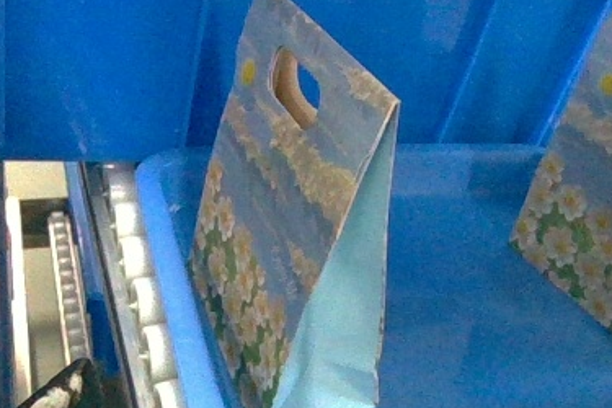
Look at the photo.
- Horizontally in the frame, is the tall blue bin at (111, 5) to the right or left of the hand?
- Left.
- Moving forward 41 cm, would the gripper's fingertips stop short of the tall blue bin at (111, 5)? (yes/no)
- No.
